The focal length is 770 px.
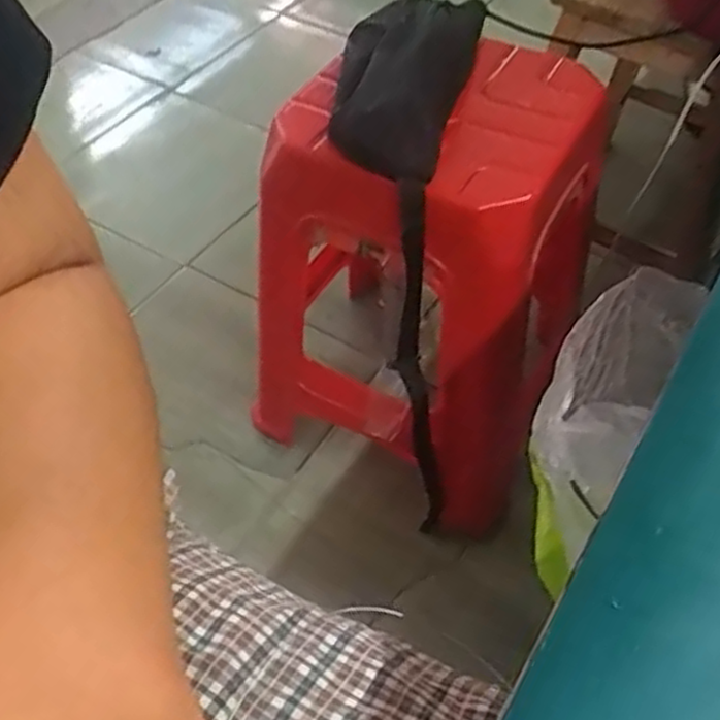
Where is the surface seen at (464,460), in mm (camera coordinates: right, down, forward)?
(134, 129, 990)

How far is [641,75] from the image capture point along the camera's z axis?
129.8cm

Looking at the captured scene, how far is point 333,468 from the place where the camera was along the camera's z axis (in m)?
1.068

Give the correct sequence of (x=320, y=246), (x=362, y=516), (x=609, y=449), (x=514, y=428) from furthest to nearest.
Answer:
1. (x=362, y=516)
2. (x=514, y=428)
3. (x=320, y=246)
4. (x=609, y=449)

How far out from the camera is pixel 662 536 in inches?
8.81

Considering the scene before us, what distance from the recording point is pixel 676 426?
25.6 centimetres

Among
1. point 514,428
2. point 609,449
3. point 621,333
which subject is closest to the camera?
point 609,449

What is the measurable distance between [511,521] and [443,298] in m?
0.389

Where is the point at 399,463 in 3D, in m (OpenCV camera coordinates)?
(0.052, 0.137, 1.018)

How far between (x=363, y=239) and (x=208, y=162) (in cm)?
95.7

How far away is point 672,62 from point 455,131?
338mm

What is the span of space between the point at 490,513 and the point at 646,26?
0.677 m

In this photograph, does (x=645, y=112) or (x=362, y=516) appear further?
(x=645, y=112)

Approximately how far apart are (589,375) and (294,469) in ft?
1.788

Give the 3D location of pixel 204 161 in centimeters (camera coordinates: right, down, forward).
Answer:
(-32.4, -41.5, 161.3)

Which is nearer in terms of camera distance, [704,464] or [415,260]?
[704,464]

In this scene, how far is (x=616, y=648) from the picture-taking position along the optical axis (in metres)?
0.207

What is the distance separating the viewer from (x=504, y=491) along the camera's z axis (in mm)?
998

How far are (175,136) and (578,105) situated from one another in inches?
41.73

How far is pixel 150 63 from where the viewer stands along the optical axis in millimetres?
1677

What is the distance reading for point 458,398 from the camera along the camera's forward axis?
0.904m

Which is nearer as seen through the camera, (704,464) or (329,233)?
(704,464)

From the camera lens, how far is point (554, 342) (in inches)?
46.06
